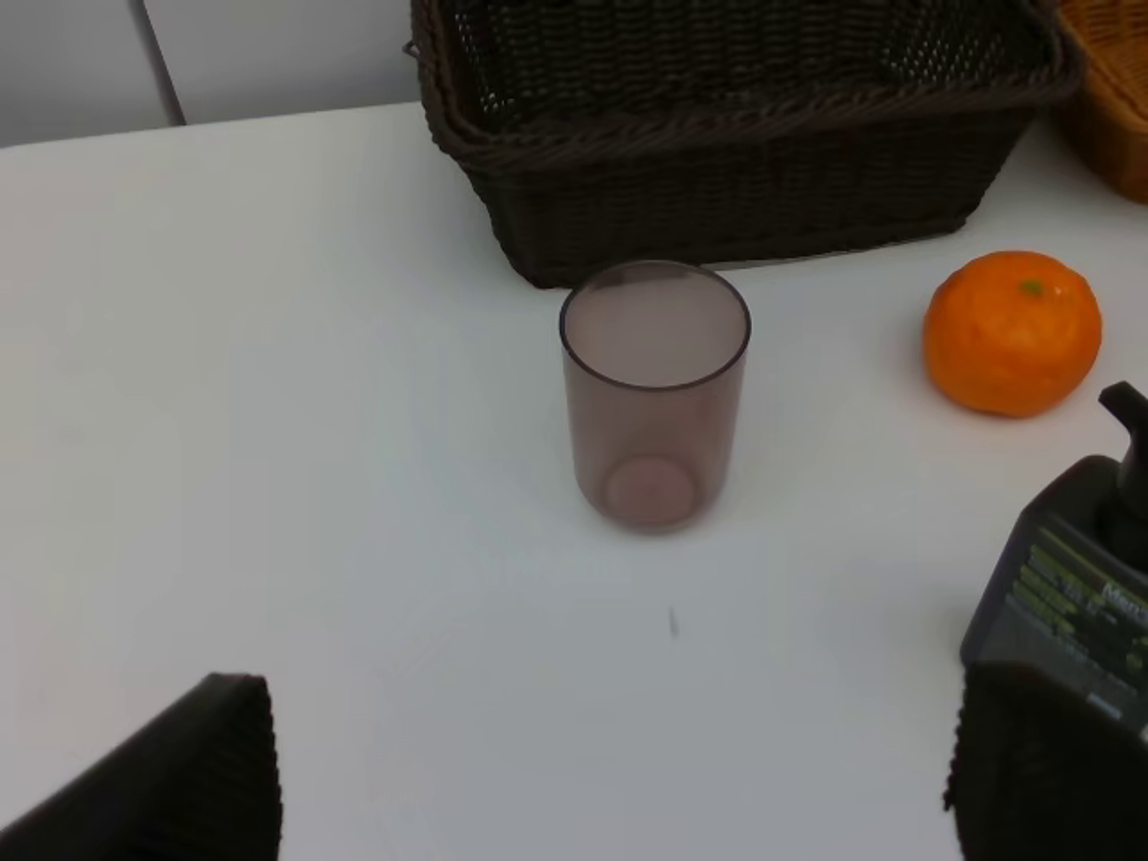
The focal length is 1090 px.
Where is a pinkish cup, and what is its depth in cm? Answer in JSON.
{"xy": [655, 400], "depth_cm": 37.8}
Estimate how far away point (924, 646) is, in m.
0.420
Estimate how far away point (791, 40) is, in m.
0.644
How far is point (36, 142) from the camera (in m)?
0.700
